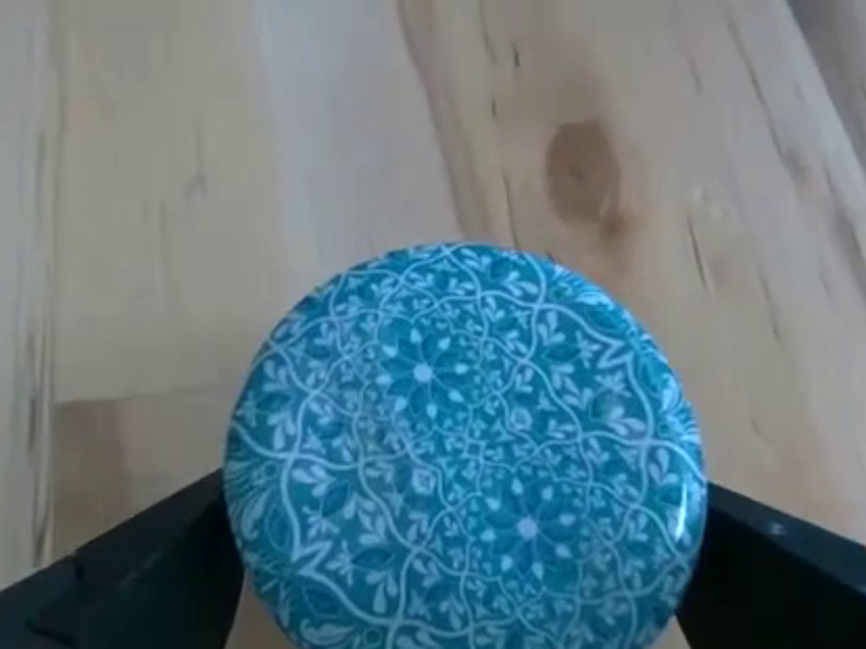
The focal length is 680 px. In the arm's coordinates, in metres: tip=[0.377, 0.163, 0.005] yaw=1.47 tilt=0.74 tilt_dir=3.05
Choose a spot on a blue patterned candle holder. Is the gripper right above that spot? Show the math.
Blue patterned candle holder: at (464, 462)
Going straight down, the gripper lands at: (462, 495)
Gap right in the image ≈ -0.003 m
Gap up in the image ≈ -0.003 m
Image right, in the arm's axes = (cos(yaw), sin(yaw)) = (cos(1.47), sin(1.47)) = (0.101, 0.995)
Image up, in the arm's axes = (-sin(yaw), cos(yaw)) = (-0.995, 0.101)
Move = gap right × image right + gap up × image up = -0.003 × (0.101, 0.995) + (-0.003) × (-0.995, 0.101) = (0.003, -0.003) m
New position = tip + move = (0.377, 0.163) + (0.003, -0.003) = (0.380, 0.160) m
Length of the move = √(0.003² + (-0.003)²) = 0.004 m
Lined up (within 0.02 m)? 0.004 < 0.02, so yes
